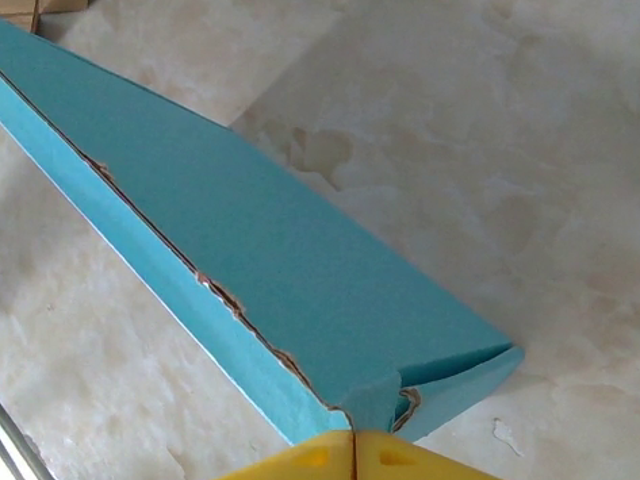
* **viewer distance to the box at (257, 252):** 14.2 cm.
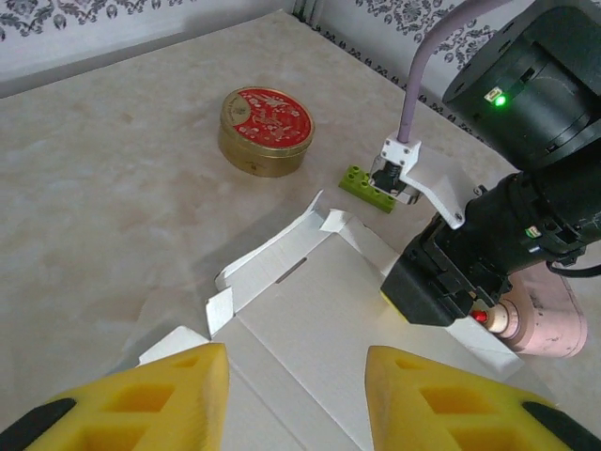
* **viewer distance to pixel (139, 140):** 36.7 cm.
